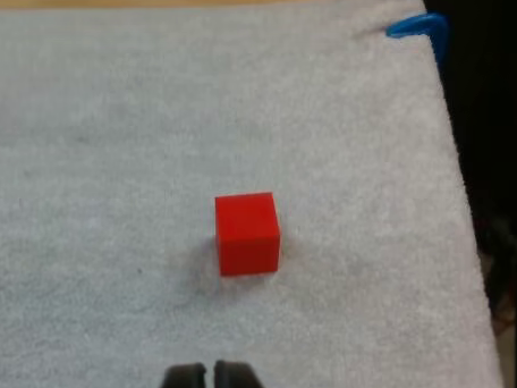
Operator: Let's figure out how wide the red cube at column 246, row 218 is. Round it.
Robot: About 0.04 m across.
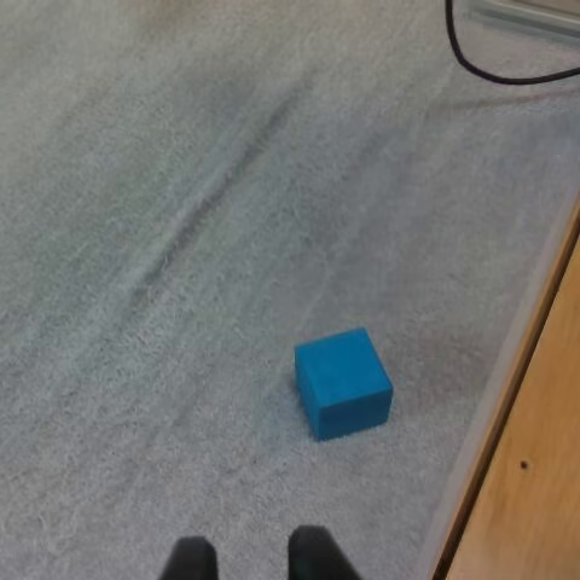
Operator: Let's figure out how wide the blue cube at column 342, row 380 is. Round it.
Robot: About 0.05 m across.
